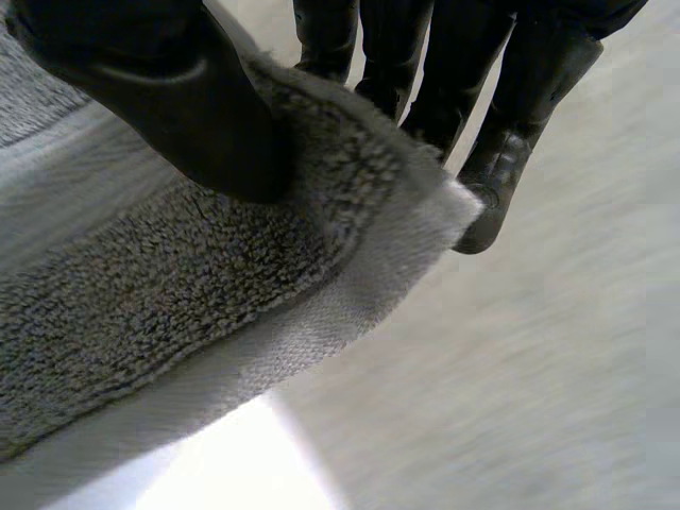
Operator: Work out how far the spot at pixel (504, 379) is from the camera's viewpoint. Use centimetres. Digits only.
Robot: 55.7
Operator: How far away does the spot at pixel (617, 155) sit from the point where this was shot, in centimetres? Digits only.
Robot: 49.8
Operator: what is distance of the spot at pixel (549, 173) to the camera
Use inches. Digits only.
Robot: 20.4
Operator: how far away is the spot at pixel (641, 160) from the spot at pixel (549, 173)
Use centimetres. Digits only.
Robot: 10.0
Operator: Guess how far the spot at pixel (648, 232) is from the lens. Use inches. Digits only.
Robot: 19.6
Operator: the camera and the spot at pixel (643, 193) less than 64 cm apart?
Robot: Yes.
